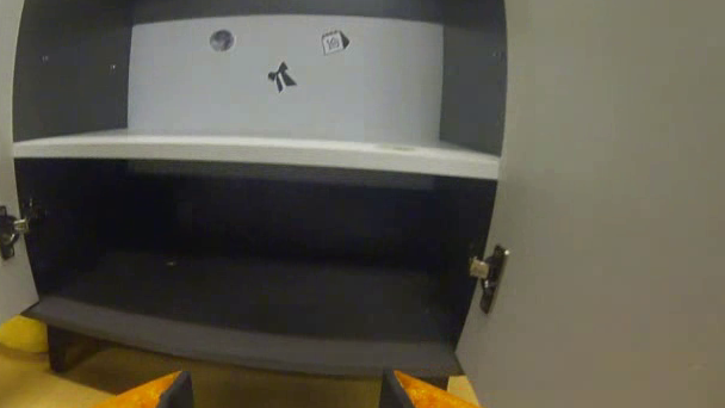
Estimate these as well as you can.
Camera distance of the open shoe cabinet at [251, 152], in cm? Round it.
28

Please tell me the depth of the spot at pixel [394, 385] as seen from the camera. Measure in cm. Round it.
13

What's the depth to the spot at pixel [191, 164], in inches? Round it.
21

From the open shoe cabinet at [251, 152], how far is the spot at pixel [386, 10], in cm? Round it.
39

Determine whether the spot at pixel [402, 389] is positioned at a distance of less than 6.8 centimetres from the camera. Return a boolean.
false

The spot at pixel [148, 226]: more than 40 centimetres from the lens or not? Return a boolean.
true

